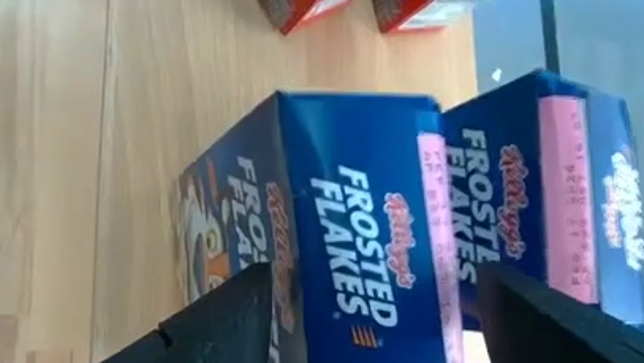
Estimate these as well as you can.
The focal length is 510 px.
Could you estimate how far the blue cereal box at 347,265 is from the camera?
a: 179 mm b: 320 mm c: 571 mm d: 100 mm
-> d
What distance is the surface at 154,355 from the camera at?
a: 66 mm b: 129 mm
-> a
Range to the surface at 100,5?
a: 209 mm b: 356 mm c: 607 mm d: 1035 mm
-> b
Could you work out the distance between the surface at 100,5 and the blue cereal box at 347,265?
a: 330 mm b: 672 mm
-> a
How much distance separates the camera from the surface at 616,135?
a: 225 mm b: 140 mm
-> b
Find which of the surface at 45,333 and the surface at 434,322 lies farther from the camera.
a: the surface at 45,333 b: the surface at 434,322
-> a
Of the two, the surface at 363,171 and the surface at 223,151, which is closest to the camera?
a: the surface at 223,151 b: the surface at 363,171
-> b
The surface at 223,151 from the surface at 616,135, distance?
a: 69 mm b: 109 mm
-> b
